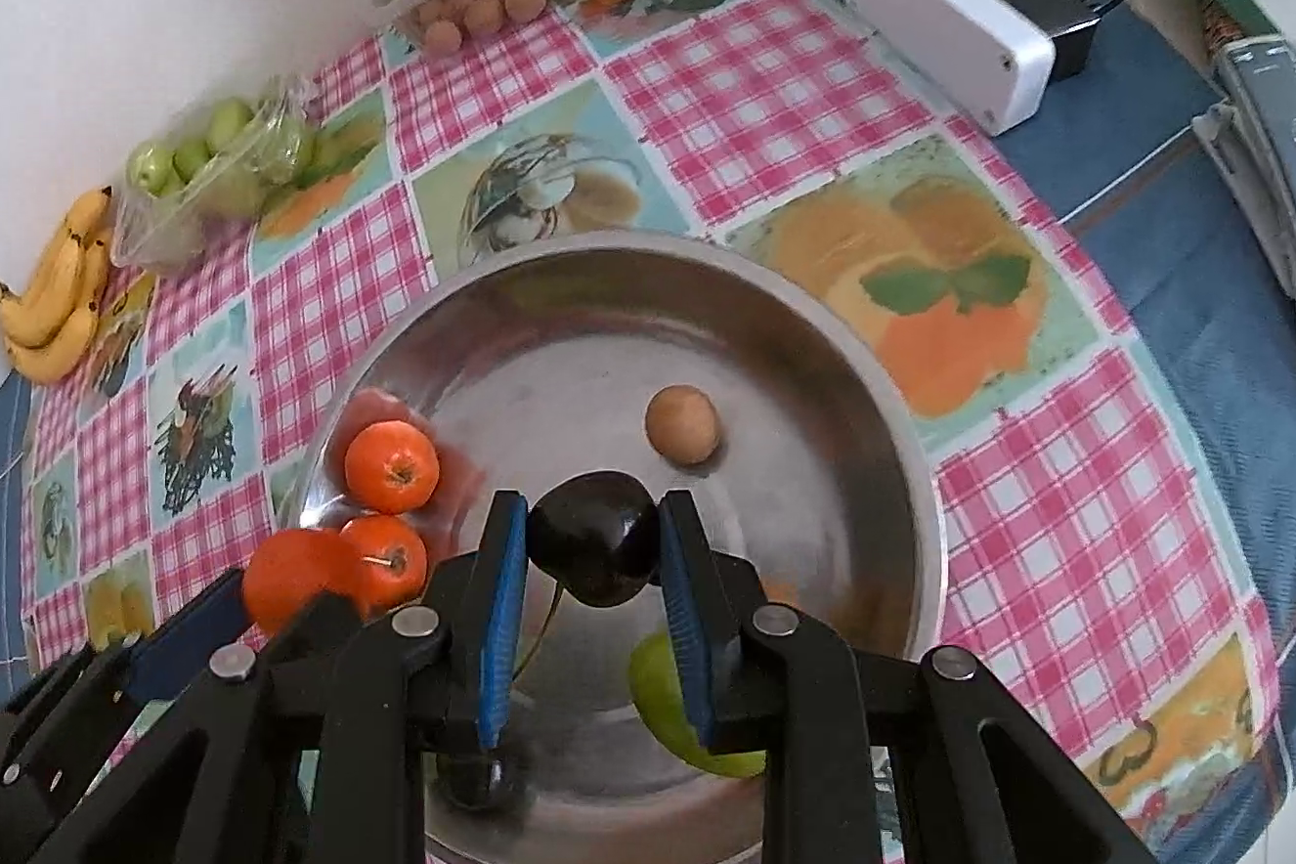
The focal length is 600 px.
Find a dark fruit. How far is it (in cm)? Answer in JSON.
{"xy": [590, 528], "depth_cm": 11.5}
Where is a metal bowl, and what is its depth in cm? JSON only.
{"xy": [531, 365], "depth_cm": 24.4}
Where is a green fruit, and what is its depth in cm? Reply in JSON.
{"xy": [227, 117], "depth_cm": 37.7}
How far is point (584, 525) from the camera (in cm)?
11.5
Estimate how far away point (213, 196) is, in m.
0.33
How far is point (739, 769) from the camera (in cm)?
13.9
